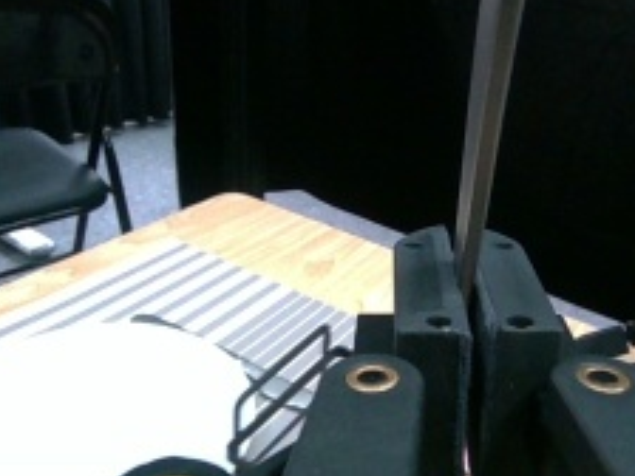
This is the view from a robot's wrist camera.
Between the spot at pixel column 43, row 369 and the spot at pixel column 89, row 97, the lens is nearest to the spot at pixel column 43, row 369.
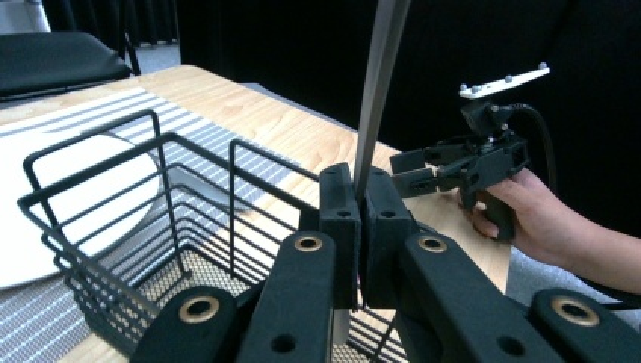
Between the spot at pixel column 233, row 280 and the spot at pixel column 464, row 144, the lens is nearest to the spot at pixel column 233, row 280.
